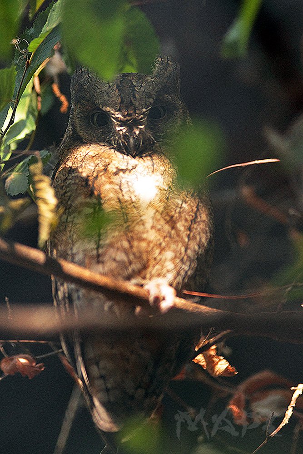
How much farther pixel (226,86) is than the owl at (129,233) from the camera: 0.15 metres.
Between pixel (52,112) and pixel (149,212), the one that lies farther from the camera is pixel (52,112).
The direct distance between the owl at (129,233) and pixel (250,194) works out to 0.16 metres.
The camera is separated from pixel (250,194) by 0.52 metres.
